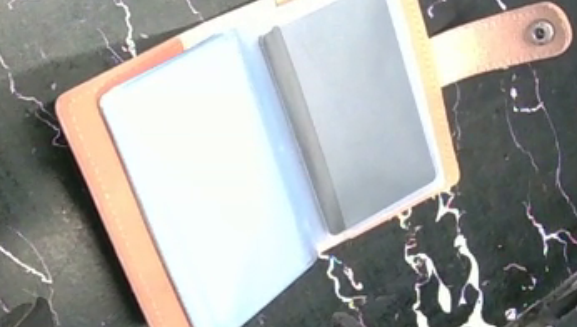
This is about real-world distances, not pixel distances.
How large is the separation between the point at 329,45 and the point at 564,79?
5.15 inches

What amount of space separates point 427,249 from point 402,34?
0.097 meters

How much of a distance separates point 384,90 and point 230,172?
7.4 cm

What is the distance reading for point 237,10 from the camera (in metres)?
0.268

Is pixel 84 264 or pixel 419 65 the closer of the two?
pixel 84 264

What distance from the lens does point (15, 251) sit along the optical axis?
245 millimetres

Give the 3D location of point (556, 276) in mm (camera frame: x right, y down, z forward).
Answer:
(131, 56, 370)

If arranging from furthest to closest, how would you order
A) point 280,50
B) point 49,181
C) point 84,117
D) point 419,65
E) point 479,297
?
point 479,297
point 419,65
point 280,50
point 49,181
point 84,117

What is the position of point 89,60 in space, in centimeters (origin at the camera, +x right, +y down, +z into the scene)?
(-6.9, -3.6, 24.9)

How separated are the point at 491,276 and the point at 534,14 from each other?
12.2 cm

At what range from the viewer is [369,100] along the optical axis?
0.291m

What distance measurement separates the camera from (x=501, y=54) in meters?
0.310

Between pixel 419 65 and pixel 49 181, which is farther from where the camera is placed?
pixel 419 65

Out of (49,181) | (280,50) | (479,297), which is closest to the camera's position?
(49,181)

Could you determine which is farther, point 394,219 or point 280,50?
point 394,219

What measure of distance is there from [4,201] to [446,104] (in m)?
0.187

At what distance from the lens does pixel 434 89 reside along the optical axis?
1.014 feet

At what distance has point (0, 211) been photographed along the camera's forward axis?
0.791ft

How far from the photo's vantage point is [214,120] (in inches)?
9.94

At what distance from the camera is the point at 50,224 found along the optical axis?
25.0cm

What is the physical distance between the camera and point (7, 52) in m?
0.236

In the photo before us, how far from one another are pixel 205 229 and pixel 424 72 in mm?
114

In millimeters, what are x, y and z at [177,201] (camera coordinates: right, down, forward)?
(-38, 13, 243)
